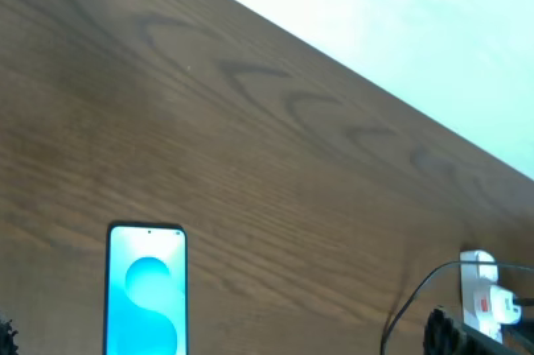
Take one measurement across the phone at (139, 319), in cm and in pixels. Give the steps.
Actual size ~ 7.4 cm
Opposite edges: (105, 319), (187, 319)
Apparent size = 187 - 105 = 82 px
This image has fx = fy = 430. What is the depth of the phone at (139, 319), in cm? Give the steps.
Depth = focal length * actual size / apparent size = 430 * 7.4 / 82 = 38.8 cm
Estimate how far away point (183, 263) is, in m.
0.406
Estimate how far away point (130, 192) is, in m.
0.402
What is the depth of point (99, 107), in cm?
40.6
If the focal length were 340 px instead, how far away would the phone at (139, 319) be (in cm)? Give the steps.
Depth = focal length * actual size / apparent size = 340 * 7.4 / 82 = 30.7 cm
